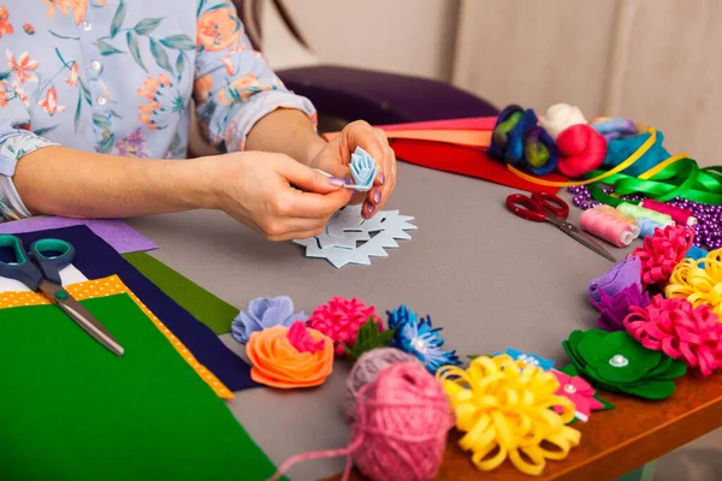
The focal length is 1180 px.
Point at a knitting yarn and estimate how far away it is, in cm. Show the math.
Pixel: (370, 373)
Opposite edges: (344, 407), (394, 348)
Span in the image = sqrt((394 - 344)^2 + (407 - 348)^2) = 77 px
True span ≈ 5.5 cm
Depth = focal length * true span / span in the image = 1180 * 5.5 / 77 = 84.3 cm
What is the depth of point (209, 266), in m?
1.077
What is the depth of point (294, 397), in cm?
89.3
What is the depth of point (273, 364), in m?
0.894
